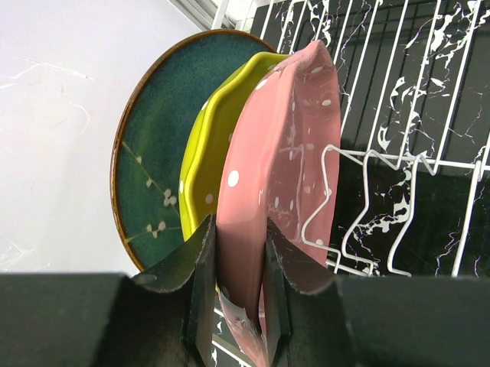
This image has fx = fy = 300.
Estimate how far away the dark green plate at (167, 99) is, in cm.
19.7
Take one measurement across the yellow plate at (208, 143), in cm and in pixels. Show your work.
Real size ~ 11.4 cm
Edges: (180, 220), (256, 54)
Size in pixels = sqrt((256 - 180)**2 + (220 - 54)**2) = 183 px
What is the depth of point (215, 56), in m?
0.20
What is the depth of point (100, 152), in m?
0.38
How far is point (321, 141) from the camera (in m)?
0.24
